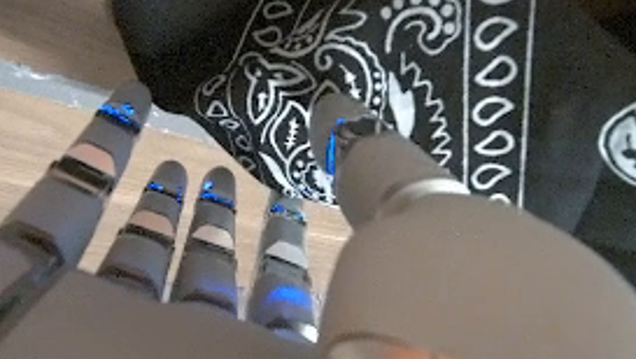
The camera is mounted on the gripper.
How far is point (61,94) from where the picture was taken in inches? 8.1 inches
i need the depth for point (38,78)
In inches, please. 7.6 inches
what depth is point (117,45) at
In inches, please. 7.3 inches
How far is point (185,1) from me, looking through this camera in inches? 6.2 inches
